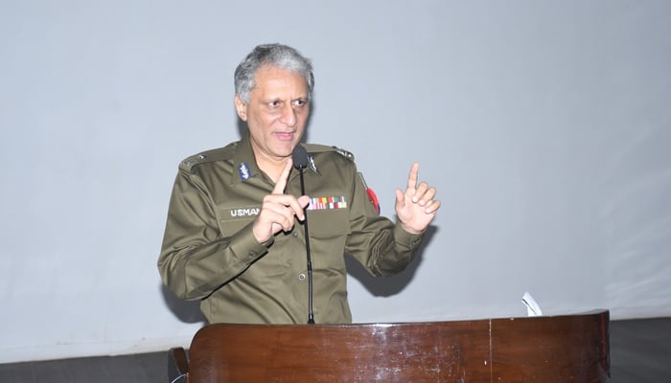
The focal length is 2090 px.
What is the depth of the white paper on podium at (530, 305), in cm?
363.3
